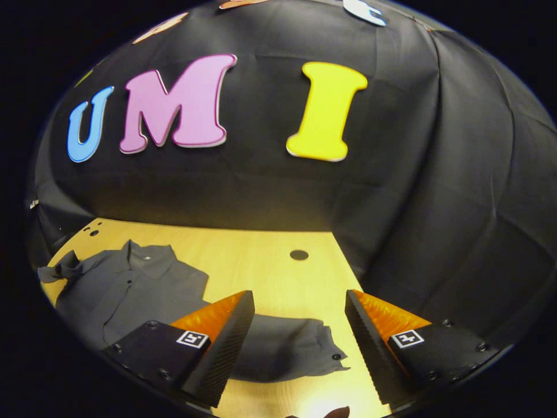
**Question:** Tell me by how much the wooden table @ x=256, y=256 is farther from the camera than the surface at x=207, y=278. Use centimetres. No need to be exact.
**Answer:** 11

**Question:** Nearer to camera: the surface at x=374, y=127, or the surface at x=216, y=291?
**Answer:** surface at x=216, y=291

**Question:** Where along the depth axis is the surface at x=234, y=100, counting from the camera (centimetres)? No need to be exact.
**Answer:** 37

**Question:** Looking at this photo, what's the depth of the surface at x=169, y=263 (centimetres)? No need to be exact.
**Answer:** 42

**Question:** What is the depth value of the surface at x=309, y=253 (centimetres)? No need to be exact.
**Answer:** 52

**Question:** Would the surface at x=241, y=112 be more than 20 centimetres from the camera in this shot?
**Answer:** yes

